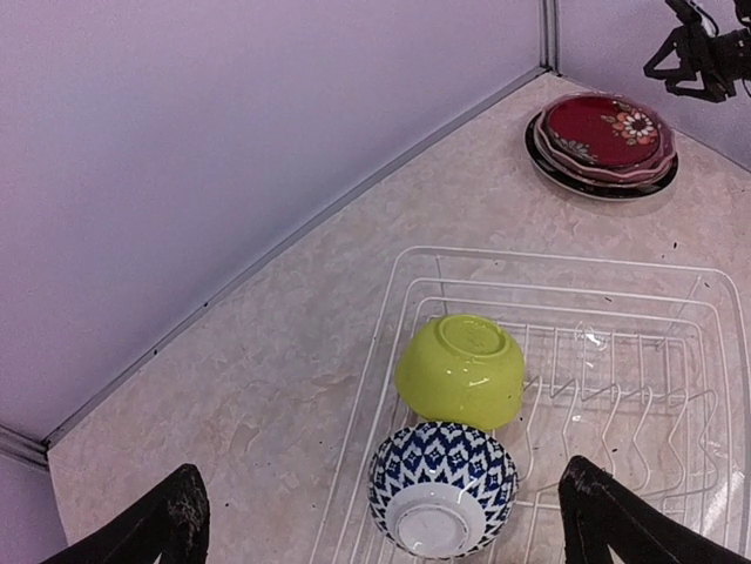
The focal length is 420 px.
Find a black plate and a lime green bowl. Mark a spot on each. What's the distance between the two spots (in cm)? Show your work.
Black plate: at (614, 193), depth ≈ 43.9 cm
Lime green bowl: at (460, 370), depth ≈ 29.2 cm
Gap in the image plane ≈ 28.4 cm
Depth gap = 43.9 - 29.2 = 14.7 cm
Distance = √(gap in the image plane² + depth gap²) = √(28.4² + 14.7²) = 32.0 cm
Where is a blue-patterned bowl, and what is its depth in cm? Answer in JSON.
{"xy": [441, 492], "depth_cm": 24.0}
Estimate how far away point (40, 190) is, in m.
0.33
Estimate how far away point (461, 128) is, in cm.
63.2
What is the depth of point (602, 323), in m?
0.39
